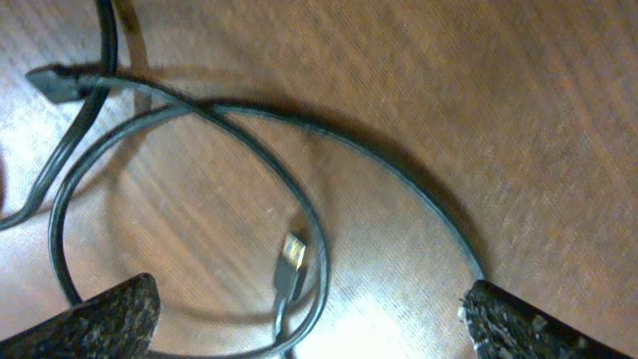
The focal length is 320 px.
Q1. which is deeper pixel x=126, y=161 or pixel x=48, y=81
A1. Pixel x=126, y=161 is the more distant one.

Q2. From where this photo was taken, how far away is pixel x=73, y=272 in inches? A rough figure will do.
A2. It's roughly 7 in from the lens.

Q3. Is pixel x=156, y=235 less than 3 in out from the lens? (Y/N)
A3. N

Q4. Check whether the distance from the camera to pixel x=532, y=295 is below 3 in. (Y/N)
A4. N

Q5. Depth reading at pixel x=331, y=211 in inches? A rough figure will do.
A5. About 6 in.

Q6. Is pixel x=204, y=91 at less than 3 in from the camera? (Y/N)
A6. N

